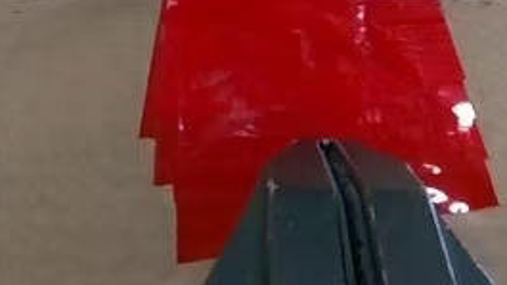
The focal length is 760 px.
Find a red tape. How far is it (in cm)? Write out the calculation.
Pixel: (310, 88)
Opposite edges: (141, 111), (458, 53)
Apparent span = √((458 − 141)² + (111 − 53)²) = 322 px
True span ≈ 5.1 cm
Depth = focal length × true span / apparent span = 760 × 5.1 / 322 = 12.0 cm
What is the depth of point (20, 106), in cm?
11.1
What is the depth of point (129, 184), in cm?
10.4
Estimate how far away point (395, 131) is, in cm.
10.9
